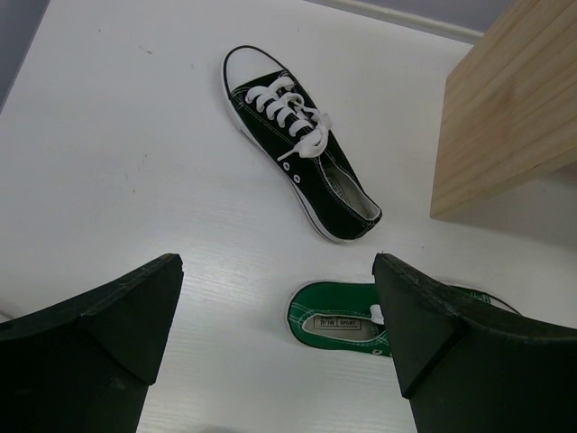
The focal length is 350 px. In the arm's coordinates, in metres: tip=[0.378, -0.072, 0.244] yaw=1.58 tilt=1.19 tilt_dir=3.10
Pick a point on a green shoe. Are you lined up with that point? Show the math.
Green shoe: at (334, 316)
Where the gripper would land, going straight down: (257, 301)
Error right in the picture: about 0.066 m
Error up in the picture: about -0.018 m
Picture right, in the arm's axes = (cos(yaw), sin(yaw)) = (cos(1.58), sin(1.58)) = (-0.009, 1.000)
Picture up, in the arm's axes = (-sin(yaw), cos(yaw)) = (-1.000, -0.009)
Move = error right * picture right + error up * picture up = 0.066 * (-0.009, 1.000) + (-0.018) * (-1.000, -0.009) = (0.017, 0.066) m
Goal = tip + move = (0.378, -0.072) + (0.017, 0.066) = (0.395, -0.006) m
Length of the move = sqrt(0.017^2 + 0.066^2) = 0.068 m
Lined up (within 0.02 m)? 0.068 >= 0.02, so no
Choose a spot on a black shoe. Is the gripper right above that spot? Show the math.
Black shoe: at (271, 108)
Where the gripper would land, going straight down: (257, 301)
Error right in the picture: about 0.008 m
Error up in the picture: about 0.180 m
Picture right, in the arm's axes = (cos(yaw), sin(yaw)) = (cos(1.58), sin(1.58)) = (-0.009, 1.000)
Picture up, in the arm's axes = (-sin(yaw), cos(yaw)) = (-1.000, -0.009)
Move = error right * picture right + error up * picture up = 0.008 * (-0.009, 1.000) + 0.180 * (-1.000, -0.009) = (-0.180, 0.006) m
Goal = tip + move = (0.378, -0.072) + (-0.180, 0.006) = (0.198, -0.066) m
Length of the move = sqrt((-0.180)^2 + 0.006^2) = 0.180 m
Lined up (within 0.02 m)? 0.180 >= 0.02, so no
